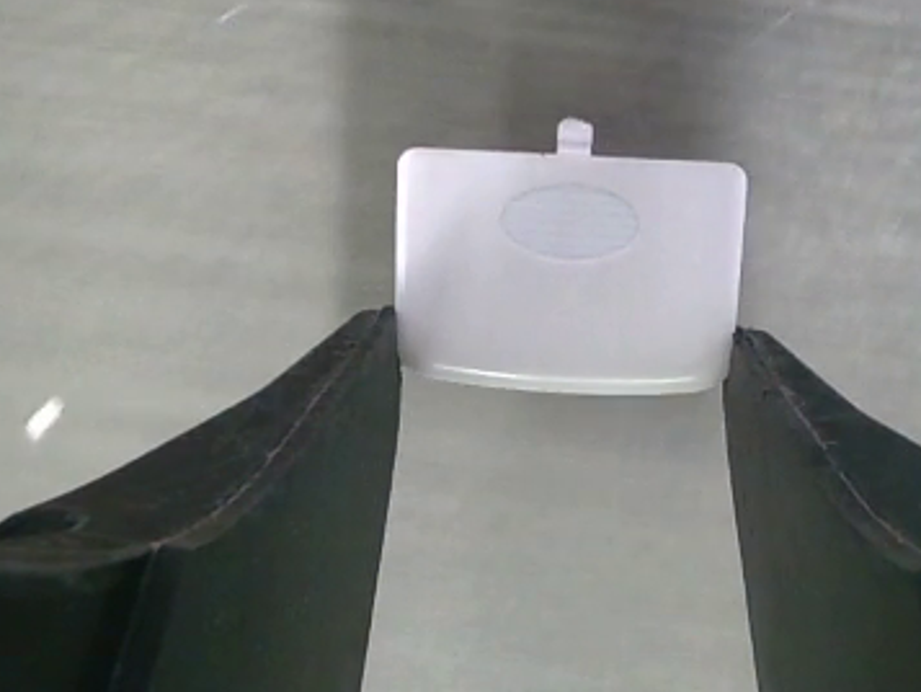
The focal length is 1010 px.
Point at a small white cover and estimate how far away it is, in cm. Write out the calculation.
Pixel: (563, 272)
Edge pixels: (398, 244), (738, 267)
Apparent span = √((738 - 398)² + (267 - 244)²) = 341 px
Real span ≈ 4.7 cm
Distance = focal length · real span / apparent span = 1010 · 4.7 / 341 = 13.9 cm
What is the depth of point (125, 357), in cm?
17.9
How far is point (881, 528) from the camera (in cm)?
7.5
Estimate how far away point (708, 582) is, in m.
0.190
